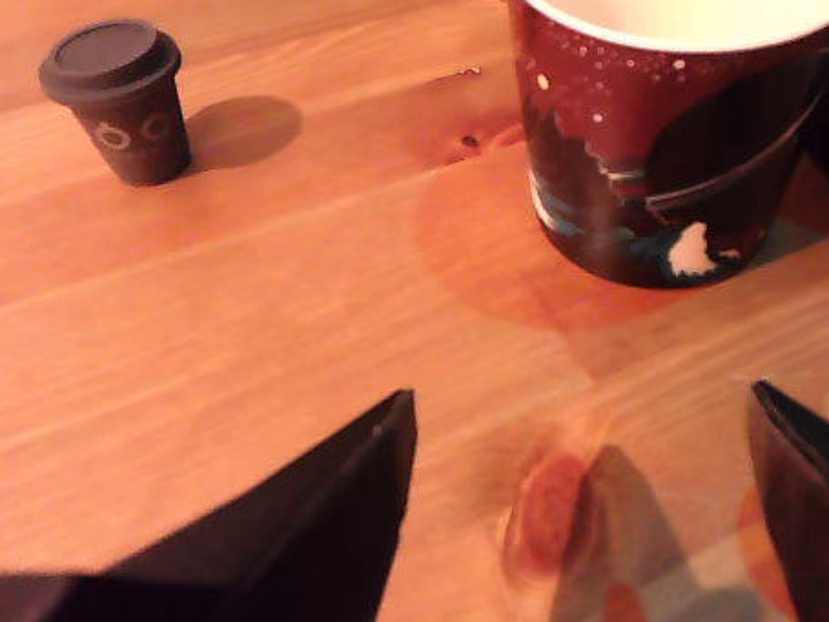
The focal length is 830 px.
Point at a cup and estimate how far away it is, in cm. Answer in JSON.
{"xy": [678, 4], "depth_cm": 23.6}
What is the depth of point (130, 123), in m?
0.231
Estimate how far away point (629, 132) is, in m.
0.181
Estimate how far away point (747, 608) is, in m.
0.163
